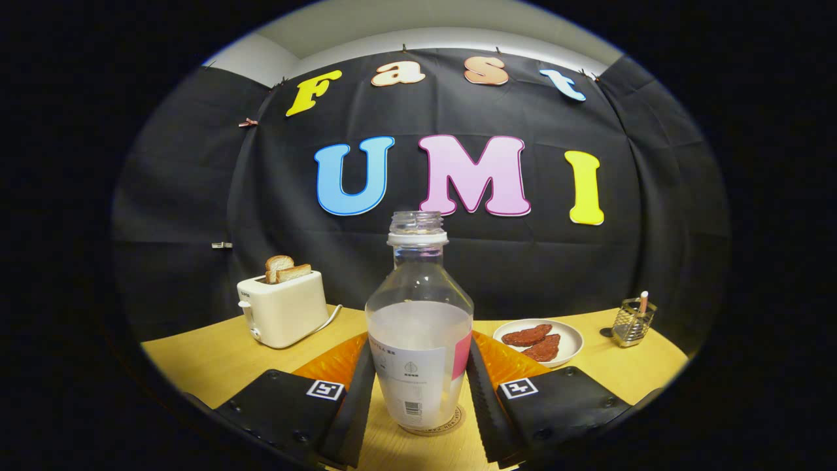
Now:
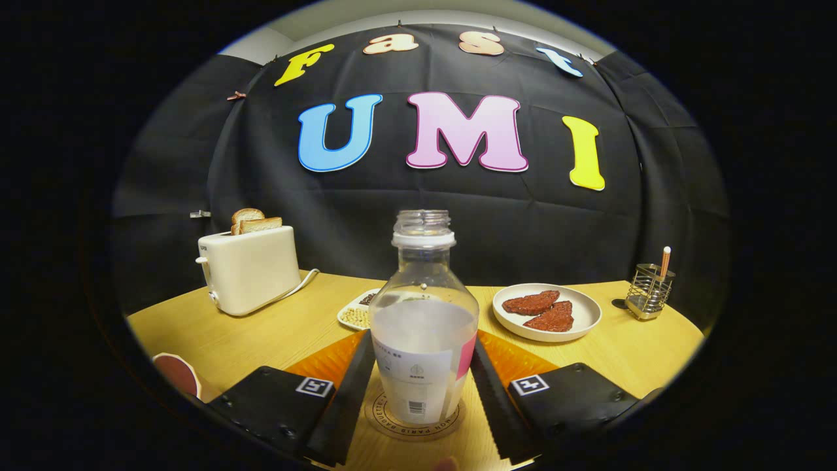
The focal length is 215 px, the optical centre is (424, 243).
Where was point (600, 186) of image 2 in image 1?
[599, 220]
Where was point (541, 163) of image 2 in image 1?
[543, 205]
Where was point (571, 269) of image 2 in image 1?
[568, 302]
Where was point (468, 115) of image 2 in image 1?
[475, 160]
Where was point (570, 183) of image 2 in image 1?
[570, 221]
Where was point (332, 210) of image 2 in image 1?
[353, 250]
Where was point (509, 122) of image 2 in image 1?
[514, 164]
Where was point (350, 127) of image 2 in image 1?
[366, 172]
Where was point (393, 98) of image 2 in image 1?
[405, 141]
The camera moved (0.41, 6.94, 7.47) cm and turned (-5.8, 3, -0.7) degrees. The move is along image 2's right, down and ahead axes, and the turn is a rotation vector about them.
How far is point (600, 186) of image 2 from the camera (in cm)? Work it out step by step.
In image 1: (599, 220)
Lens distortion: too large to triangulate
Estimated depth ~ 47.4 cm
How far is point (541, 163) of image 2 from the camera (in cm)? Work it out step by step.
In image 1: (543, 205)
Lens distortion: too large to triangulate
Estimated depth ~ 49.0 cm
